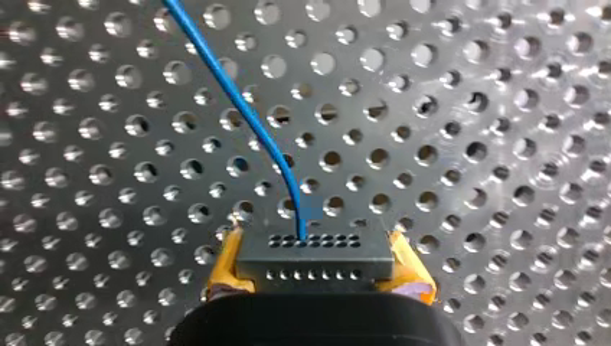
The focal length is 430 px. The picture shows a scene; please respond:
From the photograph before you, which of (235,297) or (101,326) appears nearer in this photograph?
(235,297)

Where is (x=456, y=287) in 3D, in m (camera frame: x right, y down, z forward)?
(0.068, 0.047, 0.198)

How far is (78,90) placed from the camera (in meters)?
0.181

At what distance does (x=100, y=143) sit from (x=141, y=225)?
0.040 m

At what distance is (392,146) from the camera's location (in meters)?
0.183

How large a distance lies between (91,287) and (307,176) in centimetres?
11.6

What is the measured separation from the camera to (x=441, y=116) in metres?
0.179

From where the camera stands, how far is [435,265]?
19.6 centimetres

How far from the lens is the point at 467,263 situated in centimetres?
19.5

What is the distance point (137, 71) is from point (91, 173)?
1.96 inches

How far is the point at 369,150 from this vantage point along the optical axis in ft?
0.603

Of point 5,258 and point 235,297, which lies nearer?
point 235,297

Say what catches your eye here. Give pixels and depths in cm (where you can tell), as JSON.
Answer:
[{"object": "blue cable", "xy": [229, 91]}, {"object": "perforated counter", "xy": [505, 144], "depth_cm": 18.1}, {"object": "connector", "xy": [314, 254], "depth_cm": 11.8}]

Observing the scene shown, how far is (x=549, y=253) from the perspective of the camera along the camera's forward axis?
0.633ft

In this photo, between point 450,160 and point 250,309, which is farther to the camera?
point 450,160

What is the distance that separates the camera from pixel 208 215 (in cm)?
19.6

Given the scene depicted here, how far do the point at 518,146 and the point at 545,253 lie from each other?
51 millimetres

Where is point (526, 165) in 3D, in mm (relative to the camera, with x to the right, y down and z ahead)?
(92, -8, 183)
